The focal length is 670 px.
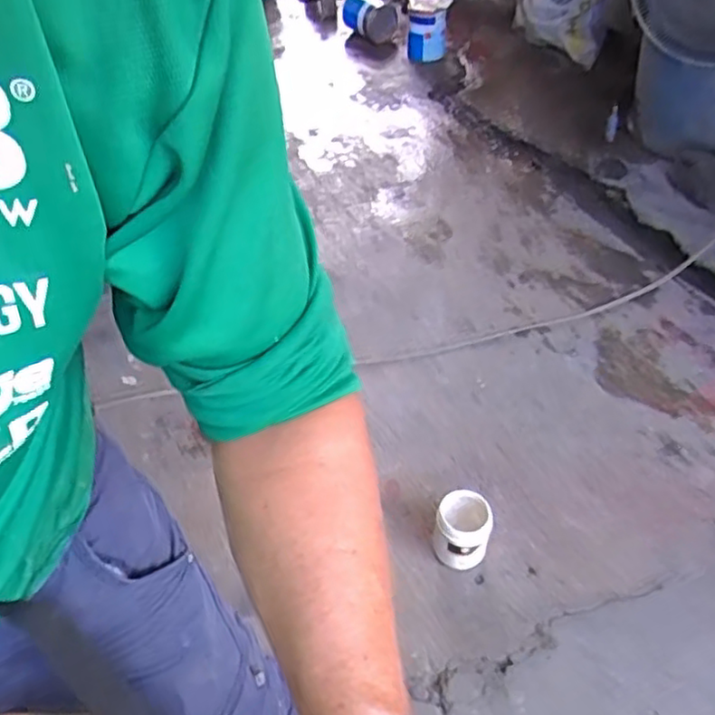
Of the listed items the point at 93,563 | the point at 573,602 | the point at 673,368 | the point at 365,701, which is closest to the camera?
the point at 365,701

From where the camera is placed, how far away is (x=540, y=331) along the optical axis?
5.796 ft

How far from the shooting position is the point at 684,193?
2.13 meters

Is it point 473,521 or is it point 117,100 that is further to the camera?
point 473,521

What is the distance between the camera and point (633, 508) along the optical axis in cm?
143.4

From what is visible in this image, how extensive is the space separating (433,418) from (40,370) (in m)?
1.36

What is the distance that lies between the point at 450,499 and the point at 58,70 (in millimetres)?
1180

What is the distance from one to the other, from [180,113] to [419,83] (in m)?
2.74

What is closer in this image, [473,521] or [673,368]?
[473,521]

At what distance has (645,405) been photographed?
1603mm

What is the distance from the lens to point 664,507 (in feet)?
4.71

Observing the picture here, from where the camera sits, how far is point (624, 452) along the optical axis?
1519 mm

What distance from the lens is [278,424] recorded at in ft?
1.19

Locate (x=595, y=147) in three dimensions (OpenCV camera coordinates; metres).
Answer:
(0.803, -0.711, 2.272)

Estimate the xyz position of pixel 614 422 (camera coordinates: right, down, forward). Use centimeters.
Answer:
(60.0, 15.1, 156.8)

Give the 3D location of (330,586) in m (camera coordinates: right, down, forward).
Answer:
(-0.013, 0.108, 0.317)

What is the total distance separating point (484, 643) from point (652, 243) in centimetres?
135.4

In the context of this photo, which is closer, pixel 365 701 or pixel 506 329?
pixel 365 701

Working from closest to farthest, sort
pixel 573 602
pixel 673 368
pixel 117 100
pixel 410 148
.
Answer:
pixel 117 100, pixel 573 602, pixel 673 368, pixel 410 148

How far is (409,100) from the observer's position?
8.661ft

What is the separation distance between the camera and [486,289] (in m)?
1.88

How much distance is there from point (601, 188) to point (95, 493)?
81.26 inches

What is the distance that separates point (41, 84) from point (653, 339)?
1739 millimetres
